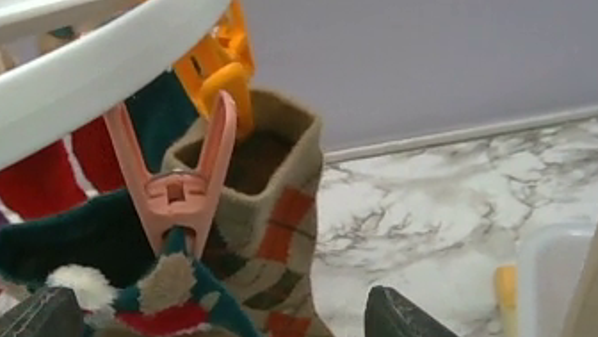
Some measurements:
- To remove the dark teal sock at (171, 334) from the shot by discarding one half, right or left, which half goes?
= left
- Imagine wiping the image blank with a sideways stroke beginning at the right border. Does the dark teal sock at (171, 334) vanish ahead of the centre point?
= no
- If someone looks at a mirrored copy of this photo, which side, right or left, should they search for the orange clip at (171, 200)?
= right
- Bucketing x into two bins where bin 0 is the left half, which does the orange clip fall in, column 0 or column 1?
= column 0
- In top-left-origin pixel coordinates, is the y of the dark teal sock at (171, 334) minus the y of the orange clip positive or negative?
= positive
